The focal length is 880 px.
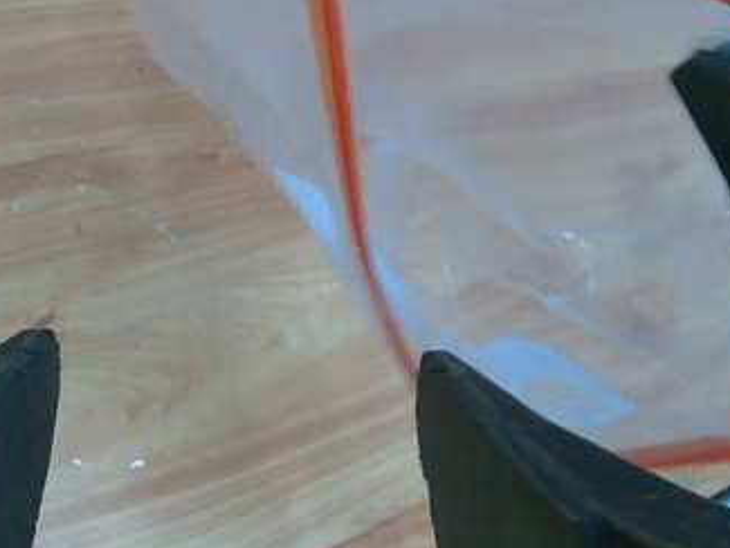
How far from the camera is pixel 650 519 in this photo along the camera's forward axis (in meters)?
0.083

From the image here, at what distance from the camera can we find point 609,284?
0.536 meters

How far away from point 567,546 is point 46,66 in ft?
1.083

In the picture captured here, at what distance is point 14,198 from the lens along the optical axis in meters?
0.343

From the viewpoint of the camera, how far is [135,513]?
0.363m

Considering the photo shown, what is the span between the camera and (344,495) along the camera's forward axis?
1.387ft

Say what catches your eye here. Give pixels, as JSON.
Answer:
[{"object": "clear zip-top bag", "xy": [517, 180]}]

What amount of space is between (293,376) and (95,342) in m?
0.097

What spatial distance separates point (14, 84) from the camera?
34.6 cm

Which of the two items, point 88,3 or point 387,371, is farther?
point 387,371

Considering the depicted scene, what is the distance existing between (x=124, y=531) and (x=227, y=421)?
0.065 meters

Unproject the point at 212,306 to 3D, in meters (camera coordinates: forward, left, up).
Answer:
(0.391, 0.069, -0.015)

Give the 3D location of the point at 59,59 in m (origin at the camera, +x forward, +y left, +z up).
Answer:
(0.358, 0.130, 0.091)

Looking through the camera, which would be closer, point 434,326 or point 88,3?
point 88,3

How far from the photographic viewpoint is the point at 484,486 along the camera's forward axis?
0.366 ft

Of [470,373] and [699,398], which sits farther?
[699,398]

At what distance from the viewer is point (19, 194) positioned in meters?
0.344

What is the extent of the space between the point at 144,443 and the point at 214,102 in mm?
156
